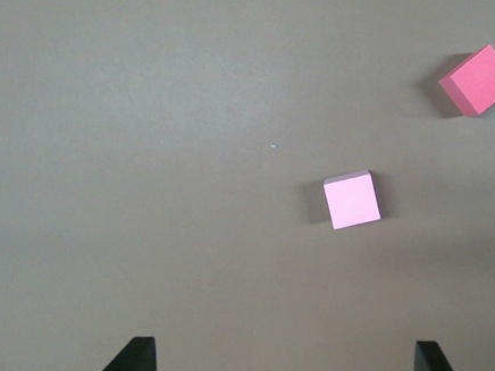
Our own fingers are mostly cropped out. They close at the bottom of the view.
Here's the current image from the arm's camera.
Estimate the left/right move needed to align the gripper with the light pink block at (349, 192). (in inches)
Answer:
2.1 inches right
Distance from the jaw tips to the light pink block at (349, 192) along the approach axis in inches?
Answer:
15.6 inches
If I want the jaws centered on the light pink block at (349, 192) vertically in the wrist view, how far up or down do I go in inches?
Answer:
1.3 inches up
